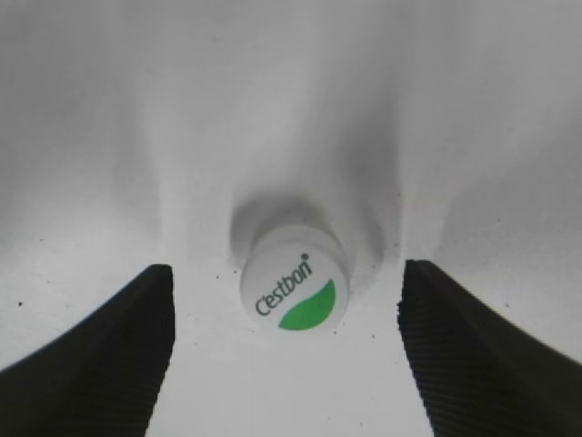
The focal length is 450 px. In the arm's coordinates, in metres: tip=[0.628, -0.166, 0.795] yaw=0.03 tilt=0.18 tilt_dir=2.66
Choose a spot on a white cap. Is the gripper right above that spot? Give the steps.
White cap: pixel (294, 281)
Spot straight below the gripper: (288, 295)
Error right in the image ≈ 0.002 m
Error up in the image ≈ 0.007 m
Image right, in the arm's axes = (cos(yaw), sin(yaw)) = (cos(0.03), sin(0.03)) = (1.000, 0.030)
Image up, in the arm's axes = (-sin(yaw), cos(yaw)) = (-0.030, 1.000)
Move = error right · image right + error up · image up = 0.002 · (1.000, 0.030) + 0.007 · (-0.030, 1.000) = (0.002, 0.007) m
Target = tip + move = (0.628, -0.166) + (0.002, 0.007) = (0.630, -0.159) m
Distance to move = √(0.002² + 0.007²) = 0.007 m
Lined up (within 0.02 m)? 0.007 < 0.02, so yes
